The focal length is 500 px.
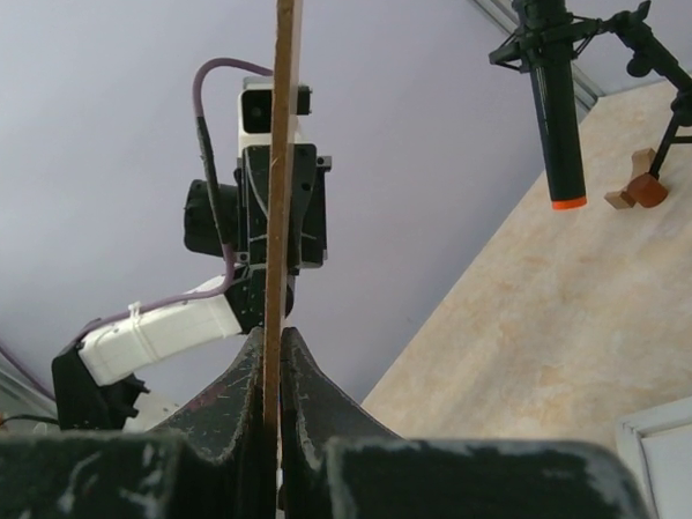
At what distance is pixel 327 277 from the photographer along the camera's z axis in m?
0.898

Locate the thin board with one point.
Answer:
(282, 126)

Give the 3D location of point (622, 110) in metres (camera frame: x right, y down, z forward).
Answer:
(0.429, -0.233, 0.833)

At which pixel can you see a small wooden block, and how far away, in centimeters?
(641, 190), 62.7 centimeters

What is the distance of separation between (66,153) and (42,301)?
0.249m

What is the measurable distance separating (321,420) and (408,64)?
885mm

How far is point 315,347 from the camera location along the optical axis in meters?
0.910

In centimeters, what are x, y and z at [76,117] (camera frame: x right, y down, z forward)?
(-43.3, -22.9, 75.9)

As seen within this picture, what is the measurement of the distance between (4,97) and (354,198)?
1.943 feet

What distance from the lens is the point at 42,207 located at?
0.762 metres

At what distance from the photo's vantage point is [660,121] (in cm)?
72.9

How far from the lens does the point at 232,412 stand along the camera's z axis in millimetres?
82

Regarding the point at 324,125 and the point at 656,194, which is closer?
the point at 656,194

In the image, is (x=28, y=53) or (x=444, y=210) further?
(x=444, y=210)

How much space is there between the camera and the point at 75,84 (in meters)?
0.752

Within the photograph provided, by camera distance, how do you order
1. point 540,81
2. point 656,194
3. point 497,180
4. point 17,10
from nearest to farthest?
point 540,81 < point 656,194 < point 17,10 < point 497,180

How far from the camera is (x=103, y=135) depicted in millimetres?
771

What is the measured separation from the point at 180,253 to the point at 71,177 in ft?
0.705

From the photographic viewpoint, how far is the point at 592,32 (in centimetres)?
49.8
